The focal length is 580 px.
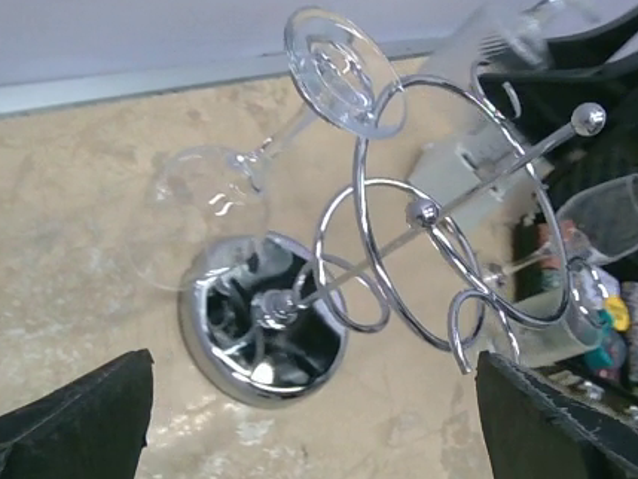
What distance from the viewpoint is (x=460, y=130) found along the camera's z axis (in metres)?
0.651

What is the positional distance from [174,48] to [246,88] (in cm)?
7.6

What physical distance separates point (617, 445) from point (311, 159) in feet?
1.709

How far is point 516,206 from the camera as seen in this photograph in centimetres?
77.3

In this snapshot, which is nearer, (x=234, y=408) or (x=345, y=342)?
(x=234, y=408)

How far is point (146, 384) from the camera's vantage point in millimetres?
142

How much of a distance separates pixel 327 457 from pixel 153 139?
0.297m

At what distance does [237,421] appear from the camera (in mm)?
426

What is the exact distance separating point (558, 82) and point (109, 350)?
348mm

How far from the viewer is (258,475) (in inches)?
16.41

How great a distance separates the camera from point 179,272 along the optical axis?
1.479ft

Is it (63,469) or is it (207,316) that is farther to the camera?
(207,316)

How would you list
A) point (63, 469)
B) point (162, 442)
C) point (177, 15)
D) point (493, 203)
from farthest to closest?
1. point (493, 203)
2. point (177, 15)
3. point (162, 442)
4. point (63, 469)

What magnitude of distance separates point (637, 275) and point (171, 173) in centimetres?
68.6

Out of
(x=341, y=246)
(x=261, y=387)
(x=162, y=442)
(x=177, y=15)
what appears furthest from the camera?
(x=341, y=246)

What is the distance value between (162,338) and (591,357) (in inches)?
20.49

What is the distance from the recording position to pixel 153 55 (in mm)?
525

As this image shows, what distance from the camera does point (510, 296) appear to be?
0.686 meters

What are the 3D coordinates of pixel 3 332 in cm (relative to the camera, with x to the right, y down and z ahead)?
(-19.6, 5.8, 36.5)

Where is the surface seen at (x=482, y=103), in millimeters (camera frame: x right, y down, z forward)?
(114, -94, 403)

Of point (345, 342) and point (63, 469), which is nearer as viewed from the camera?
point (63, 469)

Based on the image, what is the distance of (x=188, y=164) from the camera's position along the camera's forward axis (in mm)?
499

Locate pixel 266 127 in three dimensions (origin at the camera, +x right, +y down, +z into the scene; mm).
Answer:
(-50, -108, 572)
